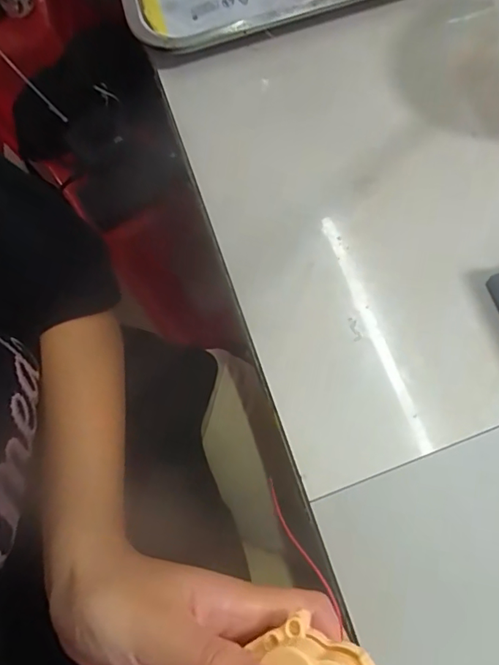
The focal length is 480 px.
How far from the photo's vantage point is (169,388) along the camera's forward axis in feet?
1.513

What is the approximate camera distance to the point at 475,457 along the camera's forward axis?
24.2 centimetres

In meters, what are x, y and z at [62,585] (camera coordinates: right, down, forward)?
(-0.081, 0.115, 0.231)

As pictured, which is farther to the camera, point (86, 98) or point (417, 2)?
point (86, 98)

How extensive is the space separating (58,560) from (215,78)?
32.5 cm

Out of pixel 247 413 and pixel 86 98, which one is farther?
pixel 86 98

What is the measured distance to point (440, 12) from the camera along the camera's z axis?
1.137ft

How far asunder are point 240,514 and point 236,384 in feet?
0.343

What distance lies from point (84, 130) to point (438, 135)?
1.836 feet

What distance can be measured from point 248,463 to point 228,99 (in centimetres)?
27.5

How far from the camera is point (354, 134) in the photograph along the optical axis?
1.070 ft

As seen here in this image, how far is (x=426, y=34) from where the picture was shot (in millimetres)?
347

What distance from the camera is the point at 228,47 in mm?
354

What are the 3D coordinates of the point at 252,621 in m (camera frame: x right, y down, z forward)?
(0.004, 0.126, 0.210)

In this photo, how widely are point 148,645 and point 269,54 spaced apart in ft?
1.229

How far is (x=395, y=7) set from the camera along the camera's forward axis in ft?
1.137

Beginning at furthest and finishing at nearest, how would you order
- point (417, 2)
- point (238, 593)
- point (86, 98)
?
point (86, 98), point (417, 2), point (238, 593)

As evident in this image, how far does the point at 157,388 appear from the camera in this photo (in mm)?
464

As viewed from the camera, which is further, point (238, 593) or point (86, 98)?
point (86, 98)

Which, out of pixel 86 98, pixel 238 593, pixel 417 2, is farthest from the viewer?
pixel 86 98

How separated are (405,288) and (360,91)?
6.35 inches

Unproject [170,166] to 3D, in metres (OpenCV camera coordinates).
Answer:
(-0.100, -0.229, 0.678)

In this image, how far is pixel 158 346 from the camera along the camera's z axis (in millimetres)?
464
